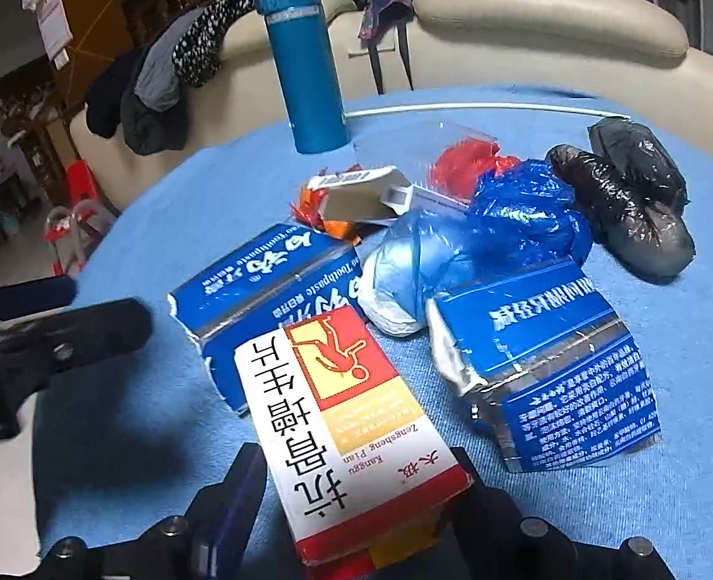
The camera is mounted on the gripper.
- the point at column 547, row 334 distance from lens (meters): 0.117
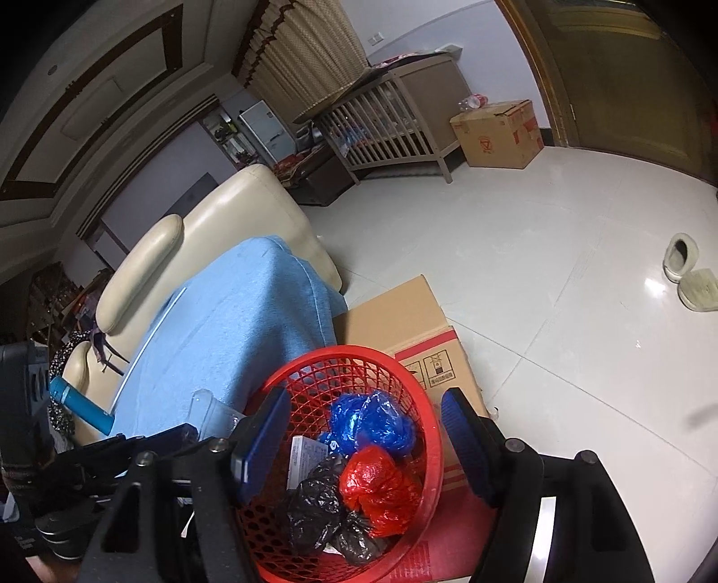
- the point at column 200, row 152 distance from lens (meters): 3.438
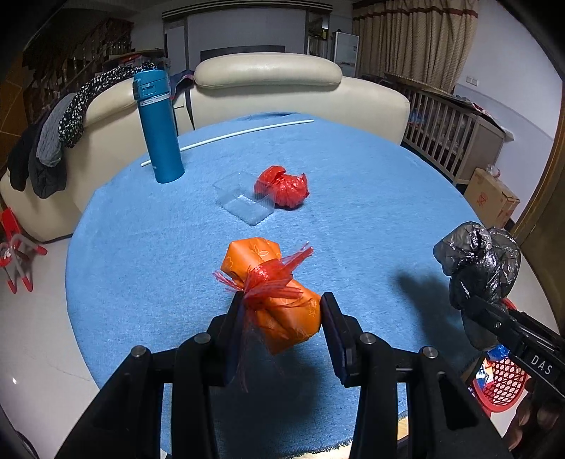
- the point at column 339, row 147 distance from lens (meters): 0.507
